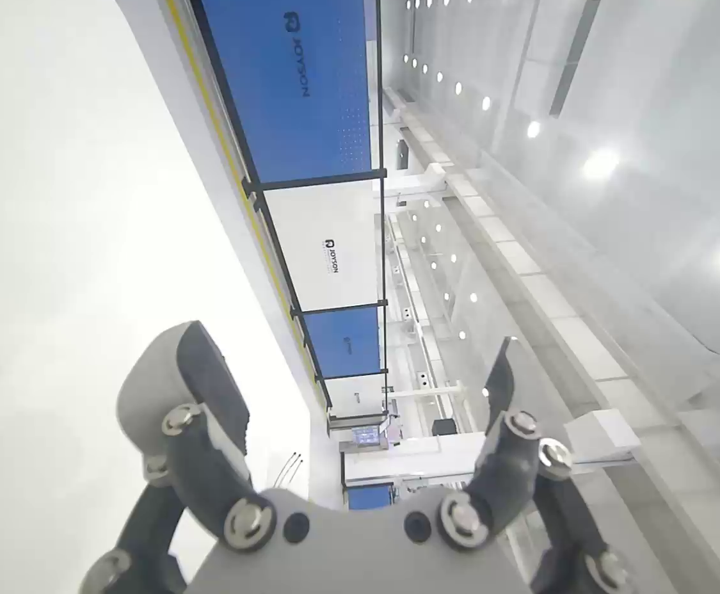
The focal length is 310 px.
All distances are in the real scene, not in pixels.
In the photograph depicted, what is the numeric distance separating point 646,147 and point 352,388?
3521 mm

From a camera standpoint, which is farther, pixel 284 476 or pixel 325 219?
pixel 325 219

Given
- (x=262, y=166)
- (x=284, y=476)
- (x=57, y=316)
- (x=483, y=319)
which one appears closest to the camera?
(x=57, y=316)

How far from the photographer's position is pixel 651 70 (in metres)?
2.266

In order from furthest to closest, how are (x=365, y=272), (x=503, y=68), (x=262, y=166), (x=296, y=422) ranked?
(x=503, y=68) > (x=365, y=272) > (x=262, y=166) > (x=296, y=422)

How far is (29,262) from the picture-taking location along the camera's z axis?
18.6 centimetres

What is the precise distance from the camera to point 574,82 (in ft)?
9.805

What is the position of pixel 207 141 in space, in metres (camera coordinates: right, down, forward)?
(-0.859, -0.864, 1.695)

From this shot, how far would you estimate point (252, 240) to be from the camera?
208.2 centimetres

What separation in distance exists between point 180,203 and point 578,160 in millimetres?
3870

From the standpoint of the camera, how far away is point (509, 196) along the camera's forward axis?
13.657 feet

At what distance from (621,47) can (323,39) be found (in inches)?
106.10

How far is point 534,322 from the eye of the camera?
12.868ft

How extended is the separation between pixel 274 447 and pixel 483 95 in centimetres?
537.6

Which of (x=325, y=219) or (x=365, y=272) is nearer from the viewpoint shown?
(x=325, y=219)

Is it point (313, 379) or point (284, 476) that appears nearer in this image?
point (284, 476)

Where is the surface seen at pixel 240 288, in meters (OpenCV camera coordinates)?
(-0.211, -0.013, 0.510)

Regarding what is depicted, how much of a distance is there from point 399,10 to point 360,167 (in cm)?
625.3

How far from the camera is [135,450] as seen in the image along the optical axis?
244 mm

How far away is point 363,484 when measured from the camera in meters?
3.635

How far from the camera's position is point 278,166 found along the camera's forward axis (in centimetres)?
182.5

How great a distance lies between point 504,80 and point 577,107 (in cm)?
136.8

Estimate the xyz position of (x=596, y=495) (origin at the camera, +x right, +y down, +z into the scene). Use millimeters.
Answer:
(2600, 2169, 2940)
